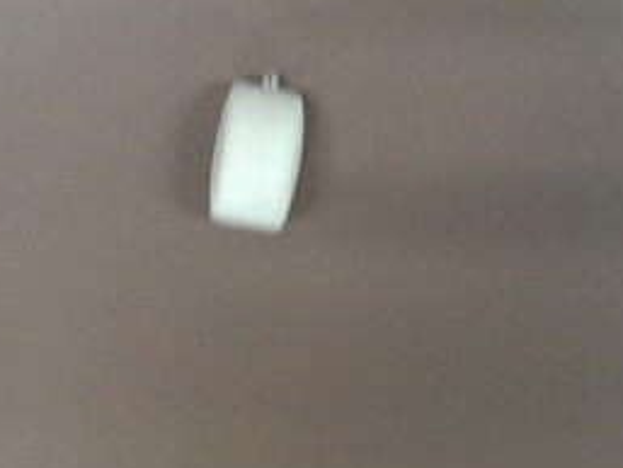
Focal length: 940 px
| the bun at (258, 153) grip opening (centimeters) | 3.9 |
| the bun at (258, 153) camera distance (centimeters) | 40.8 |
